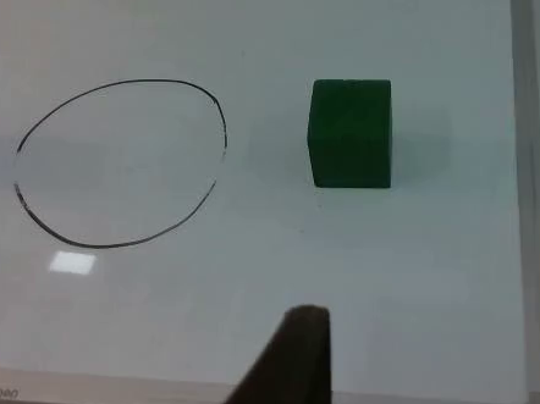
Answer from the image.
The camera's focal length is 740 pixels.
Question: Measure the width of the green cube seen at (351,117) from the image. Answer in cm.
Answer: 4.8

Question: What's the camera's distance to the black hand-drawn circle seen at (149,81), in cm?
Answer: 54.8

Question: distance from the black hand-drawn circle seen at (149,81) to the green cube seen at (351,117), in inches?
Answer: 7.4

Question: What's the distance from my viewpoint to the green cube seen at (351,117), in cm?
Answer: 43.7

